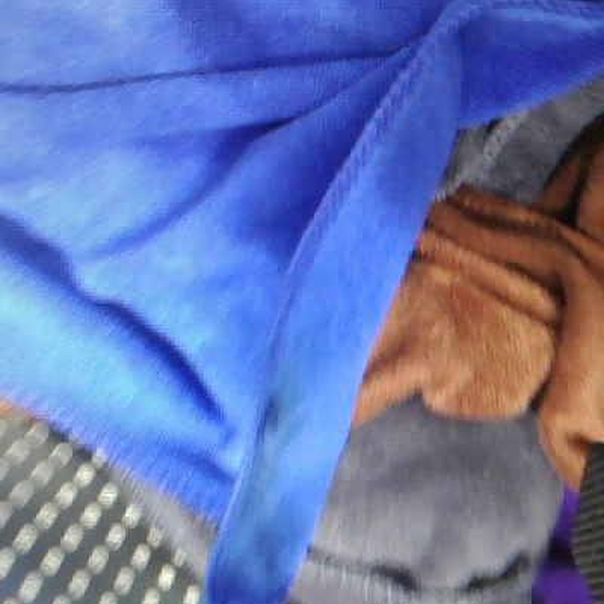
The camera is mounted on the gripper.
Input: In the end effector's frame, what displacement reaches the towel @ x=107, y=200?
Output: Left: 42 mm, up: 31 mm and forward: 77 mm
